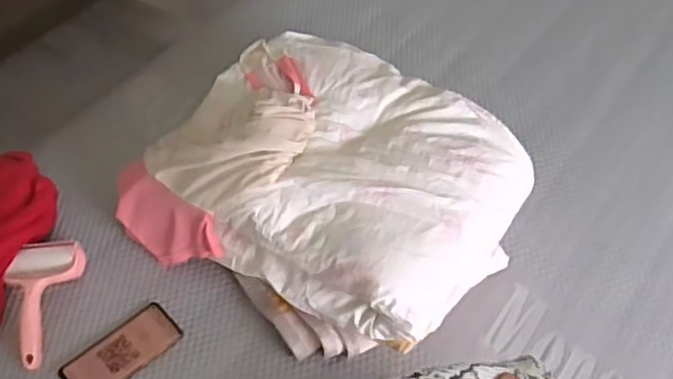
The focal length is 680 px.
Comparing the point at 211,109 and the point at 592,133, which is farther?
the point at 592,133

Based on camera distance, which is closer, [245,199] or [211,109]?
[245,199]

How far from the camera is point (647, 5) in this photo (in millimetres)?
1396

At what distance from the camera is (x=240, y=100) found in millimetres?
1006

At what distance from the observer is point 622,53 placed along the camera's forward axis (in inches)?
52.43

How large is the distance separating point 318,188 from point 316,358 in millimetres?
234

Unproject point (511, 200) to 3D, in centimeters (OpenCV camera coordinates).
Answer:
(26.0, 1.6, 99.6)

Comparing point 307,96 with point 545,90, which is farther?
point 545,90

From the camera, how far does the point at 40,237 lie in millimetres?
1022

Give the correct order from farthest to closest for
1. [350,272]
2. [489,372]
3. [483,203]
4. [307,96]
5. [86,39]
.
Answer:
[86,39] → [307,96] → [483,203] → [350,272] → [489,372]

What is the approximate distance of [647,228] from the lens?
1080mm

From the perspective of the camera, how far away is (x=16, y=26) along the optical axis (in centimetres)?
199.1

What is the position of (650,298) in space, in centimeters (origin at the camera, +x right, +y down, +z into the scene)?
(47.5, 16.5, 100.8)

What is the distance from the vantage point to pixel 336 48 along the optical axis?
1098 mm

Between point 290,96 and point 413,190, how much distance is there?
0.225 m

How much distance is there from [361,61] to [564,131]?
0.404m

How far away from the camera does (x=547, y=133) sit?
3.930ft

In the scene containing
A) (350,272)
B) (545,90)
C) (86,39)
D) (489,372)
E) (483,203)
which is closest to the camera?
(489,372)

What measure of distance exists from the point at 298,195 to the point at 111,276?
0.338 meters

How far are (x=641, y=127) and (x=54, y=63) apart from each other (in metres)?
1.624

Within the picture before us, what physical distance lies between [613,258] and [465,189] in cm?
31.5

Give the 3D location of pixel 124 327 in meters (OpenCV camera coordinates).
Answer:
(-0.300, 0.196, 0.966)

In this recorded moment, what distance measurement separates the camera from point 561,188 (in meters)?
1.116
